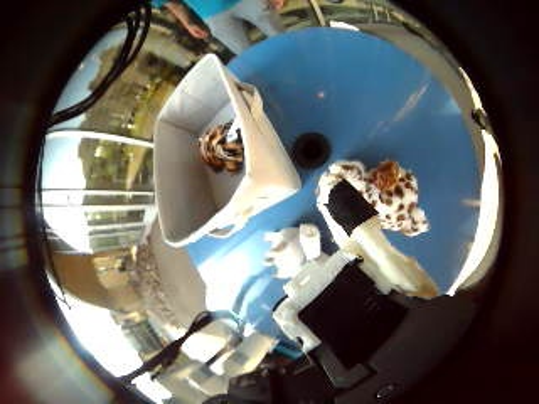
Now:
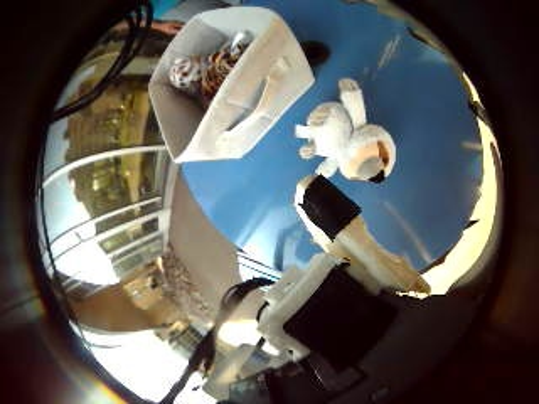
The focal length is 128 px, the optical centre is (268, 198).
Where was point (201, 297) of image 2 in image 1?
[165, 298]
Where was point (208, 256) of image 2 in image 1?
[182, 264]
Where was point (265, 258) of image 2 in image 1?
[228, 301]
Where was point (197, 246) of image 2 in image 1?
[175, 251]
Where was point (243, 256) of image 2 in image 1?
[211, 290]
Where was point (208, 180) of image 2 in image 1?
hidden
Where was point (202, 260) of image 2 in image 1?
[176, 265]
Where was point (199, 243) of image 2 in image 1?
[177, 248]
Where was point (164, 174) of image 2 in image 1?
hidden
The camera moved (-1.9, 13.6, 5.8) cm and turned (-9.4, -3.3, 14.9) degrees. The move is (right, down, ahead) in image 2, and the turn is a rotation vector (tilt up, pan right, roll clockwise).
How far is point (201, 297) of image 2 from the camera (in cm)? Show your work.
In image 1: (165, 298)
Lens distortion: too large to triangulate
Depth ≈ 325.0 cm
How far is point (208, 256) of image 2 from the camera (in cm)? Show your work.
In image 1: (182, 264)
Lens distortion: too large to triangulate
Depth ≈ 206.4 cm
